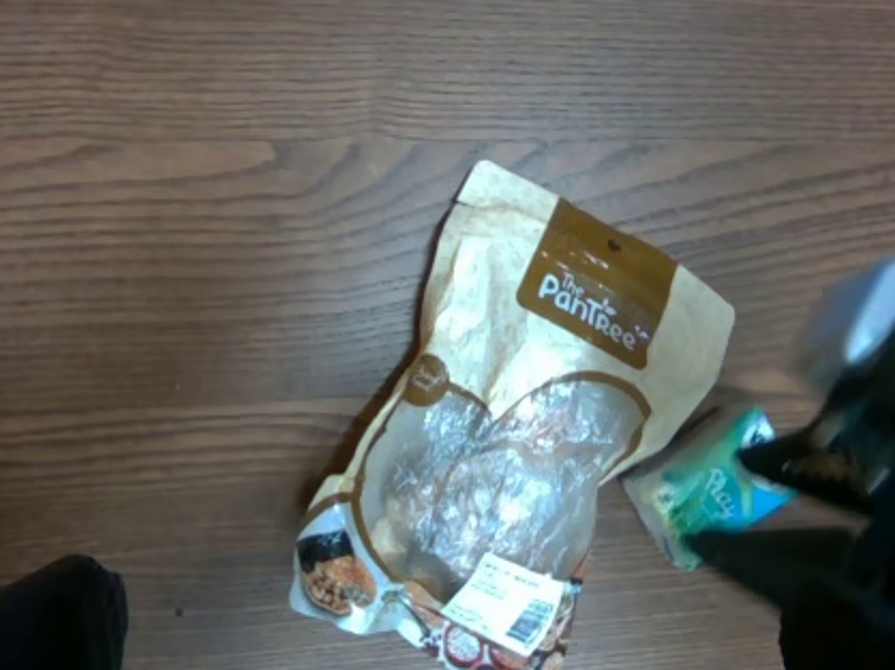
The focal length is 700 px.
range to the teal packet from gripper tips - 10 inches.
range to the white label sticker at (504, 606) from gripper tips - 9 inches.
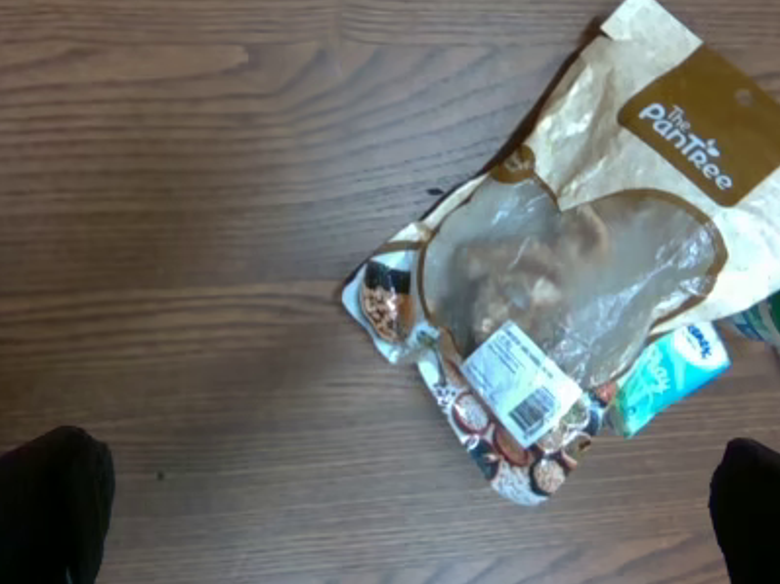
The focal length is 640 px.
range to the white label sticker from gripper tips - 8 inches.
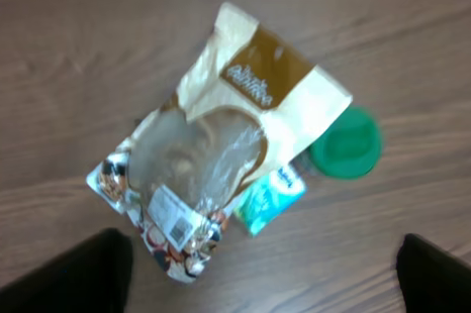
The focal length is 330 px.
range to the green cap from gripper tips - 8 inches.
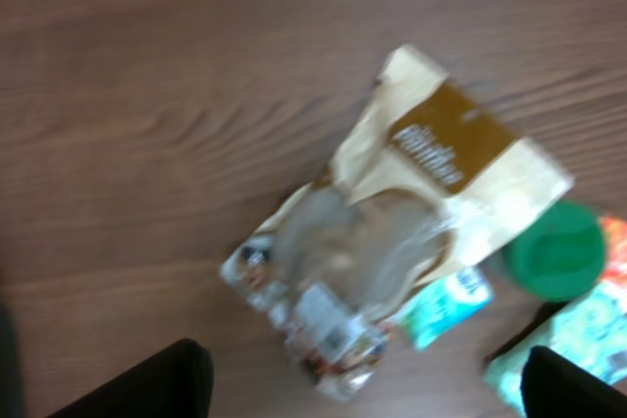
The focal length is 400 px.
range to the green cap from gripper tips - 8 inches.
